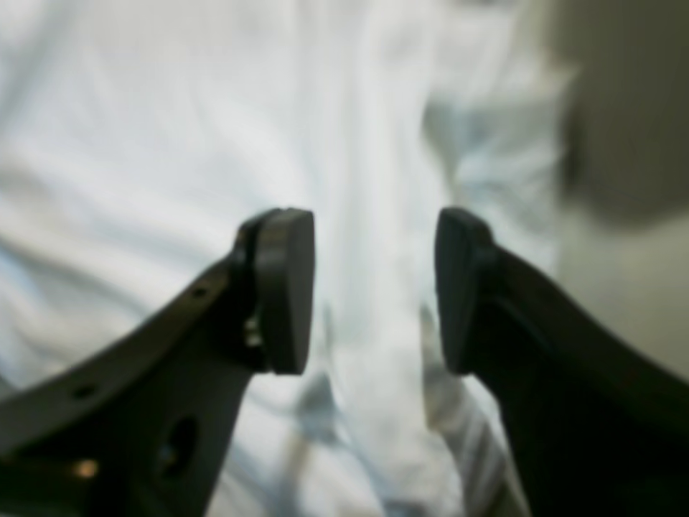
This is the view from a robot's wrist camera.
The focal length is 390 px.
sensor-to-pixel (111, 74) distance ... 271 mm.
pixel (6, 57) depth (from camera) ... 328 mm.
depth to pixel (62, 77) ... 295 mm.
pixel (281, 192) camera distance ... 214 mm.
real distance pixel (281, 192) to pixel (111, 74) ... 159 mm.
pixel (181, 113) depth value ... 243 mm.
